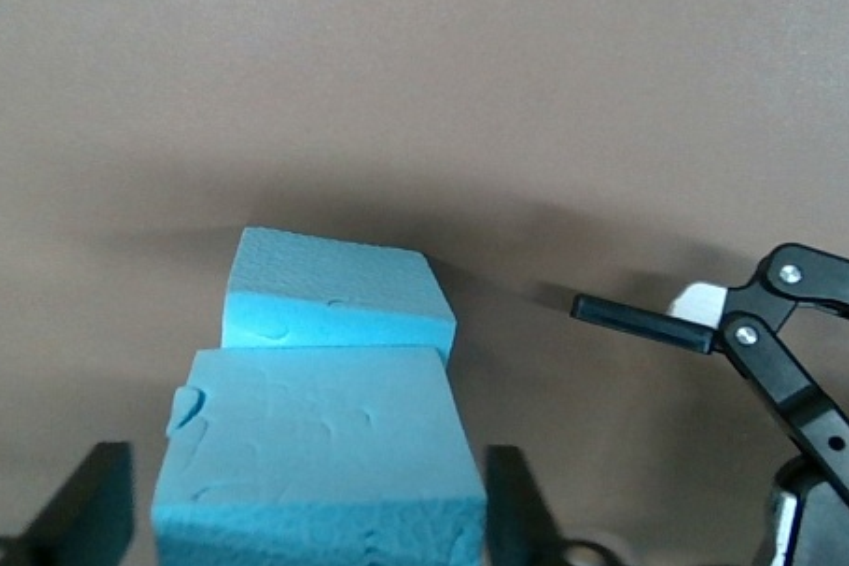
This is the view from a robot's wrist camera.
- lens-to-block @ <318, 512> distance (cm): 12.2
